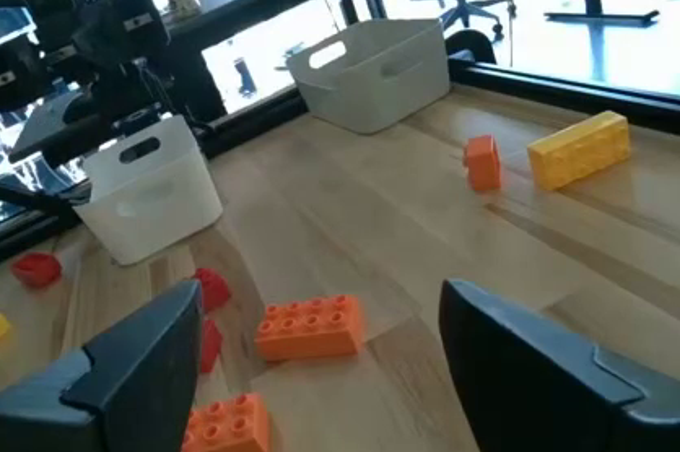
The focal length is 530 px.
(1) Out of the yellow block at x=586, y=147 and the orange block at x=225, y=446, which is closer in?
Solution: I'd say the orange block.
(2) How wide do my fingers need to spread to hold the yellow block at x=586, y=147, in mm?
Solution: It's about 35 mm across.
